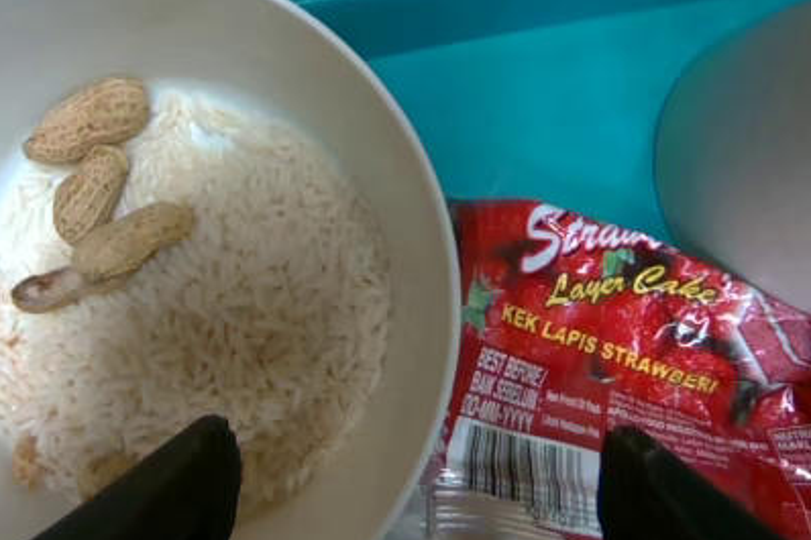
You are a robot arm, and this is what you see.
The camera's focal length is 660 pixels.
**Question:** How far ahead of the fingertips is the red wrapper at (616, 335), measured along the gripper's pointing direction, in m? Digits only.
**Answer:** 0.047

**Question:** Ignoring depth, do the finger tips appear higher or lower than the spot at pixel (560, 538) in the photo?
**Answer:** higher

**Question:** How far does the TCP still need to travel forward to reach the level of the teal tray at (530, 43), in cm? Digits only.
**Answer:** 9.3

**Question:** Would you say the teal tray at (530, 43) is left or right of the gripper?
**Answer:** right

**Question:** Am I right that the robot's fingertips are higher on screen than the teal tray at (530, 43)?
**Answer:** no

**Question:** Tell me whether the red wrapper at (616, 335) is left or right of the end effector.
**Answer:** right

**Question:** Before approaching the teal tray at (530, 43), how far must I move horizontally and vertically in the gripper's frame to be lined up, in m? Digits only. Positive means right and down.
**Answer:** (0.027, -0.039)

